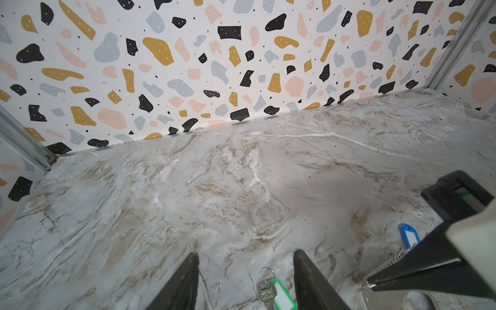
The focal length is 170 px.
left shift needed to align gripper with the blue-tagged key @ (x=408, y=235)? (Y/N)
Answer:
N
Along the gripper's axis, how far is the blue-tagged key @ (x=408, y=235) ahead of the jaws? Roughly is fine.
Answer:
0.13 m
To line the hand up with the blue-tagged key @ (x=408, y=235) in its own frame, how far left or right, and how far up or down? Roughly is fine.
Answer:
right by 0.25 m, down by 0.12 m
